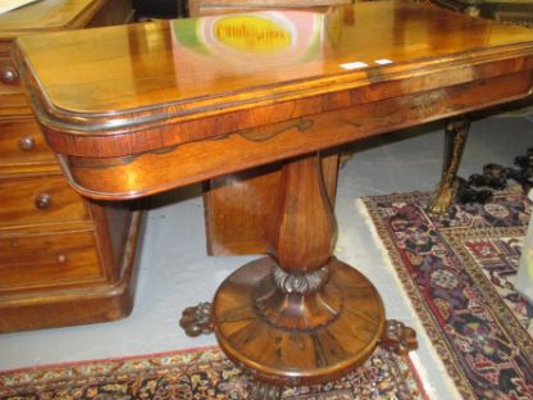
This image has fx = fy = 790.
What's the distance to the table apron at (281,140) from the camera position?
~1.36 metres

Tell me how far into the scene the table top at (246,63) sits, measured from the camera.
~1.40 metres

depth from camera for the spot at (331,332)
~1.92 metres

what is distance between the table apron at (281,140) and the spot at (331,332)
~0.71 metres

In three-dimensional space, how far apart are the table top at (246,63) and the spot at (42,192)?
~0.75 metres

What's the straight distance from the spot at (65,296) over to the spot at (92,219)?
~0.24 metres

